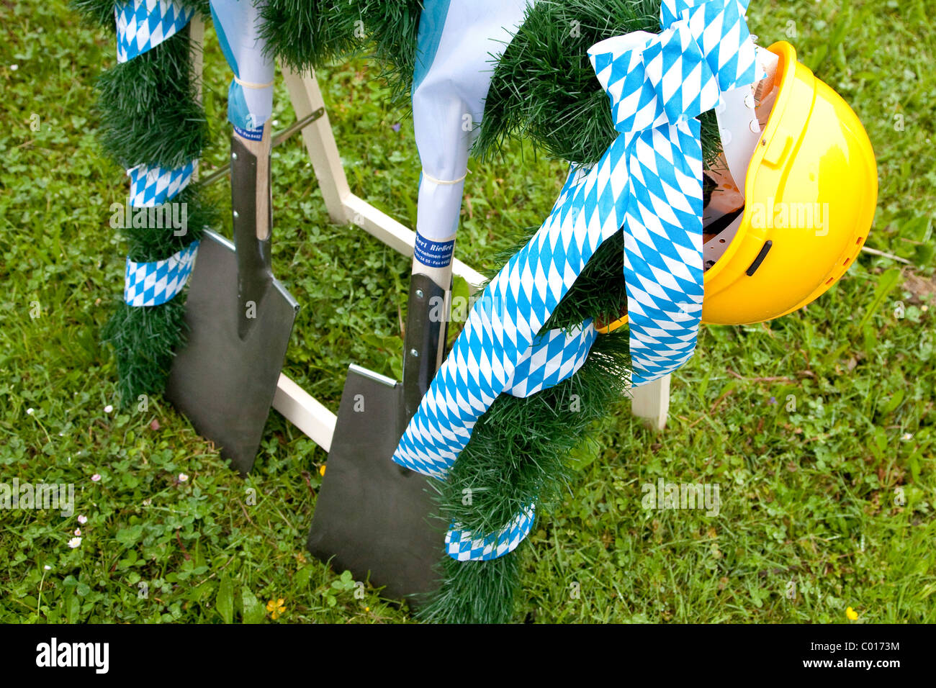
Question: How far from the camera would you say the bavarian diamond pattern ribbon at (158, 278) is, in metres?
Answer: Approximately 1.46 metres.

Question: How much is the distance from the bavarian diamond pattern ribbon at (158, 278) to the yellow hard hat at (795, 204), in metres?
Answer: Estimated: 0.81 metres.

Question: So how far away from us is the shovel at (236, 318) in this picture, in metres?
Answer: The depth is 1.45 metres.

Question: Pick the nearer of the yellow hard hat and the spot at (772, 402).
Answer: The yellow hard hat, it seems.

